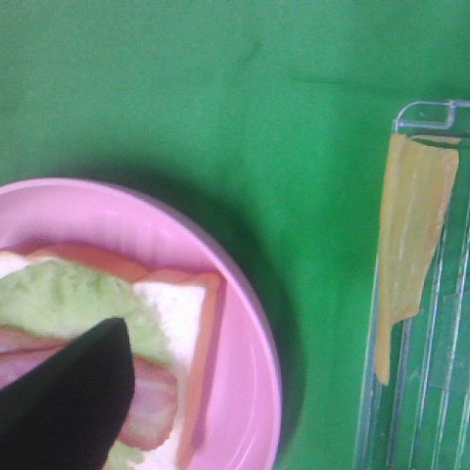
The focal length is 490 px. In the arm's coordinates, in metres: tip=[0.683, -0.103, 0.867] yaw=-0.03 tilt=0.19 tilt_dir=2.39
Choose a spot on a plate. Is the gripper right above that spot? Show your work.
Plate: pixel (46, 211)
Spot straight below the gripper: (330, 219)
Error right in the picture ≈ -0.150 m
Error up in the picture ≈ -0.003 m
Picture right, in the arm's axes = (cos(yaw), sin(yaw)) = (cos(-0.03), sin(-0.03)) = (1.000, -0.030)
Picture up, in the arm's axes = (-sin(yaw), cos(yaw)) = (0.030, 1.000)
Move = error right · picture right + error up · picture up = -0.150 · (1.000, -0.030) + (-0.003) · (0.030, 1.000) = (-0.150, 0.001) m
New position = tip + move = (0.683, -0.103) + (-0.150, 0.001) = (0.533, -0.102) m
Length of the move = √((-0.150)² + 0.001²) = 0.150 m
Lined up (within 0.02 m)? 0.150 ≥ 0.02, so no
